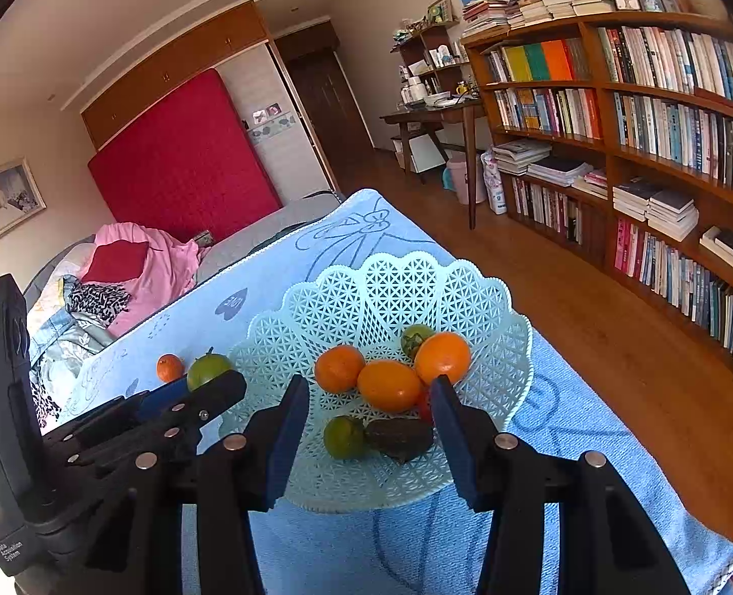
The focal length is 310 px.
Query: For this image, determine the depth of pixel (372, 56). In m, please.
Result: 3.01
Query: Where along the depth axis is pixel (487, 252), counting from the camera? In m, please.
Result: 1.58
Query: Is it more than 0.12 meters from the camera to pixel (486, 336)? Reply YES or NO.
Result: YES
